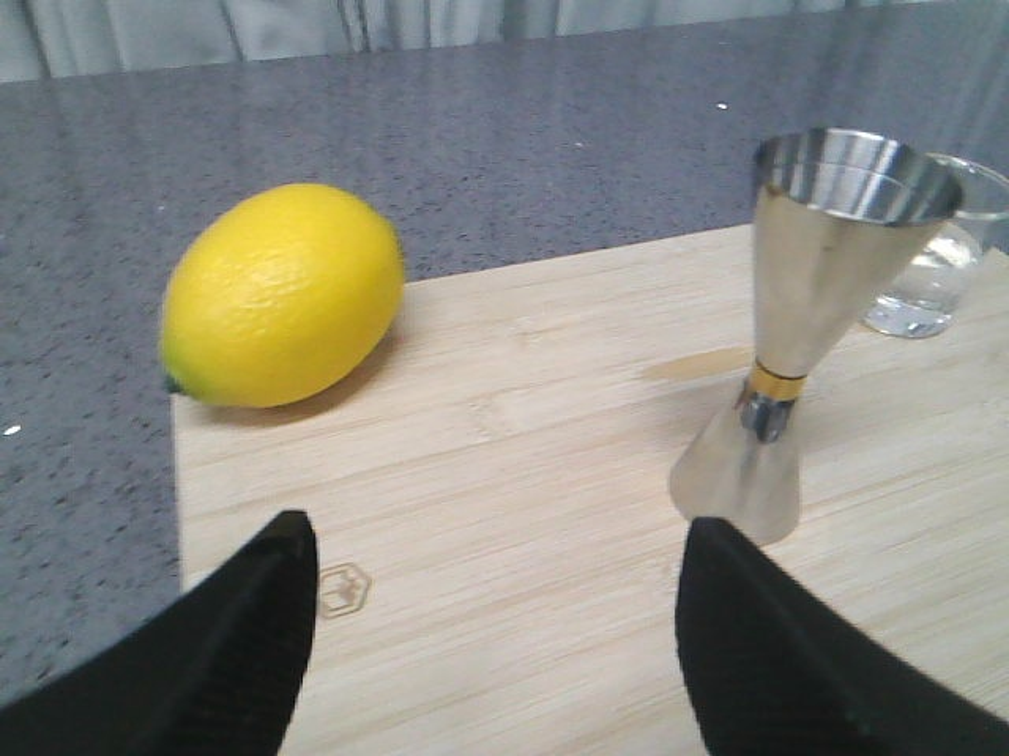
The segment joining the wooden board @ (481, 473) and the yellow lemon @ (286, 292) has a length of 8.4 centimeters.
The distance between the camera and the jigger @ (848, 200) comes out to 19.5 centimeters.
The real-world width of the yellow lemon @ (286, 292) is close to 8.3 centimeters.
Looking through the camera, the wooden board @ (481, 473) is about 25.4 centimeters away.
